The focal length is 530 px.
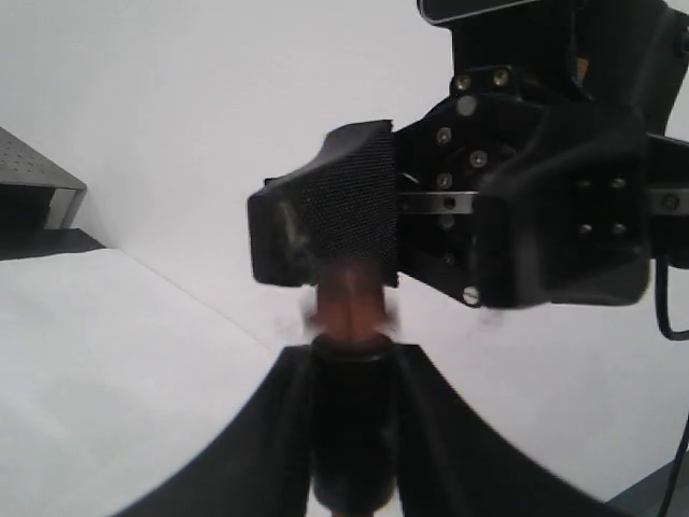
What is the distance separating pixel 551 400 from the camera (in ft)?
2.35

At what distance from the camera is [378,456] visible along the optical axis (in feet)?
0.35

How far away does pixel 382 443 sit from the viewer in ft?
0.35

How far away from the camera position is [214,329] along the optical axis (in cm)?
78.7

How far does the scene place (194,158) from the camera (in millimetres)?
825

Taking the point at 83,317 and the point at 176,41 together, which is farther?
the point at 176,41

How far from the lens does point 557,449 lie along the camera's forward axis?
0.72 metres

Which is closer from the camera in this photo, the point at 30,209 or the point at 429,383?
the point at 429,383

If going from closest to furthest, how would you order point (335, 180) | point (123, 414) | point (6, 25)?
point (335, 180) → point (123, 414) → point (6, 25)

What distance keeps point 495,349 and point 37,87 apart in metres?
0.86

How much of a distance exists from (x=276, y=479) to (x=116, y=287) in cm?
76.3

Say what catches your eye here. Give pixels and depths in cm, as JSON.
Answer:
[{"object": "black sleeve", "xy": [350, 431], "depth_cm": 10.5}]

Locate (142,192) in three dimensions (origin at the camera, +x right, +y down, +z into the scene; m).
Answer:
(-0.328, -0.070, 0.864)

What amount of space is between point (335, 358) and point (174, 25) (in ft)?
2.73

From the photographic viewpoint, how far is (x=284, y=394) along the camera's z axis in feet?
0.30

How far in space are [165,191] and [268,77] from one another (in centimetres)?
24.9

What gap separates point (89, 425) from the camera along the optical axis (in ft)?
1.61

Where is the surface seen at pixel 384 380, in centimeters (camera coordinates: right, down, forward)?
(0.8, 2.9, 10.6)
